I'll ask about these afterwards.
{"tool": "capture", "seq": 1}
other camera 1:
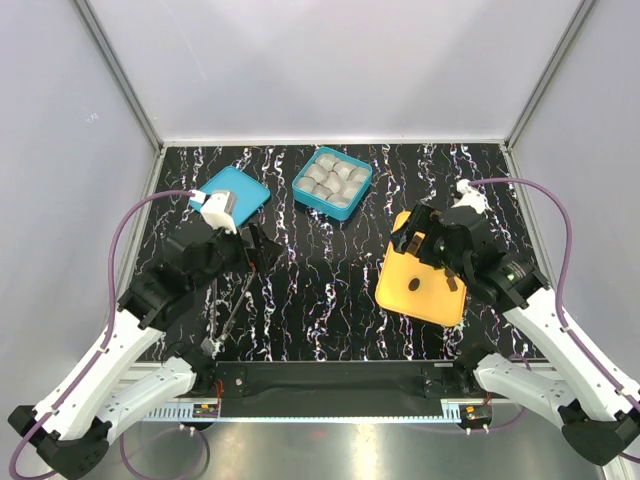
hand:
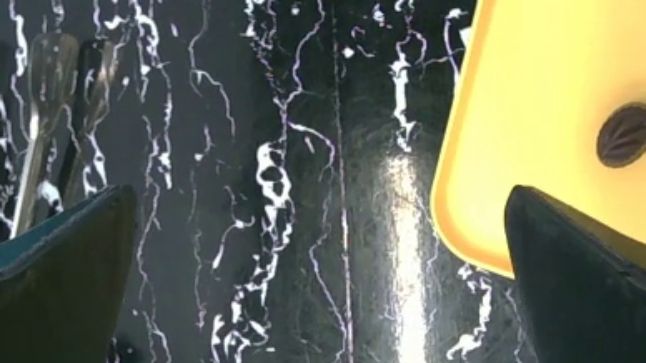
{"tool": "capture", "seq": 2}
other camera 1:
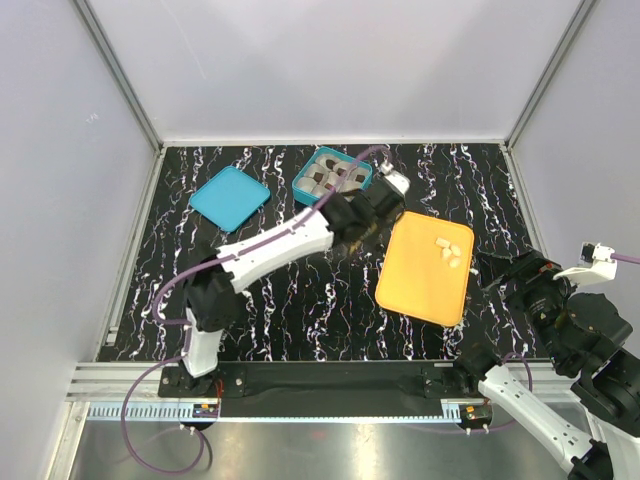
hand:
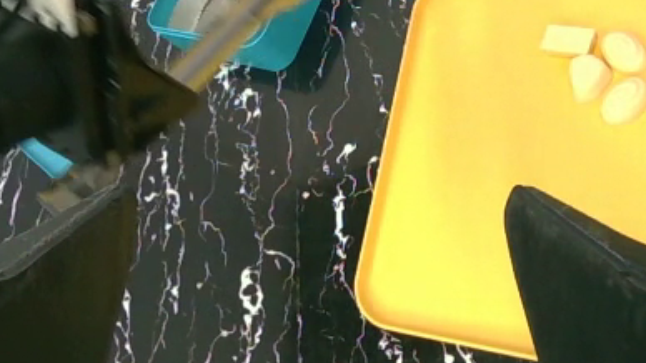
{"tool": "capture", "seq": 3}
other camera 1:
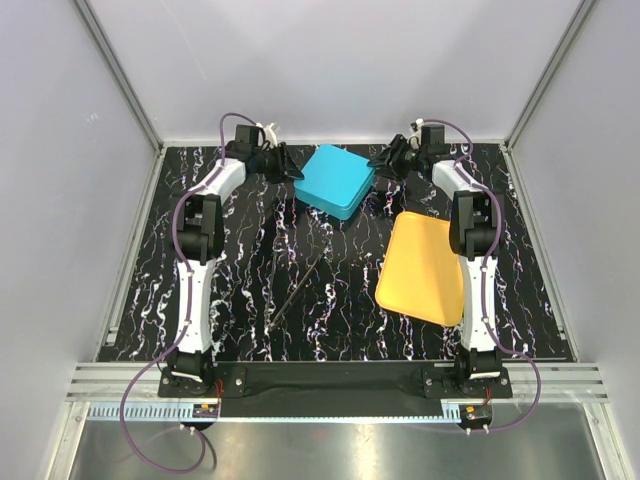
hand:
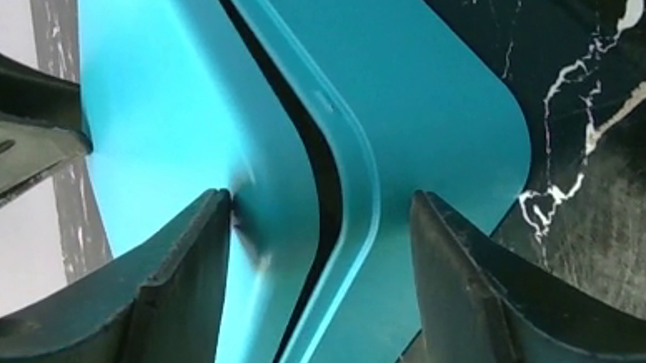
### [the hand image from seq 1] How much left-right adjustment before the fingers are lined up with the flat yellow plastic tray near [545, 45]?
0.123 m to the right

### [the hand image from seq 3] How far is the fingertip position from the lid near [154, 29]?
0.076 m

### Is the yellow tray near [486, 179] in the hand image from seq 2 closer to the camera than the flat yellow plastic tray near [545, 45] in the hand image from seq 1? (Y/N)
N

